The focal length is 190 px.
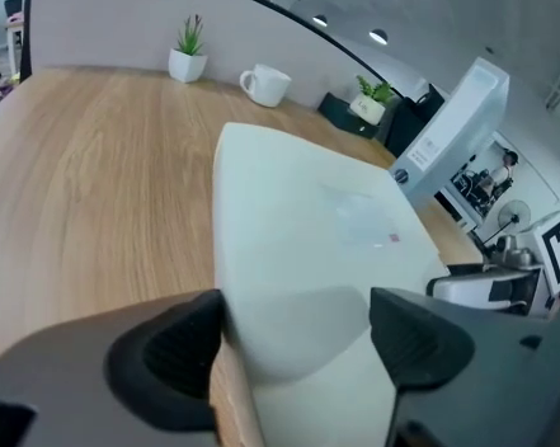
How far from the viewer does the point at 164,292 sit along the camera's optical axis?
13.3cm

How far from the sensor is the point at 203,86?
37.6 cm

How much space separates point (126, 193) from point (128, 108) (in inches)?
7.43

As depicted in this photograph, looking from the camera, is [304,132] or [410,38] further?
[410,38]

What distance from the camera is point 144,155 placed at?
0.196m

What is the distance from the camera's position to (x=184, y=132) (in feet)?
0.825

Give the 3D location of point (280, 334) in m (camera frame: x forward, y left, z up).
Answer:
(0.083, 0.001, -0.051)

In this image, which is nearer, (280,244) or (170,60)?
(280,244)

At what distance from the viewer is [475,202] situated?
108.5 centimetres

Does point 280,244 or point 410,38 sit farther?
point 410,38

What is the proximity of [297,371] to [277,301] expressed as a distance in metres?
0.034

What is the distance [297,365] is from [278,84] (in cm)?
52.1

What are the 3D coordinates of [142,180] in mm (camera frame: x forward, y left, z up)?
(178, 146, 41)

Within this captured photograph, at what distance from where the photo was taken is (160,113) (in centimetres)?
25.5

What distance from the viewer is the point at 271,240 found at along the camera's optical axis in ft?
0.328

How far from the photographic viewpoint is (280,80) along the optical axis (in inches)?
15.46

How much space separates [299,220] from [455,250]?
554 millimetres
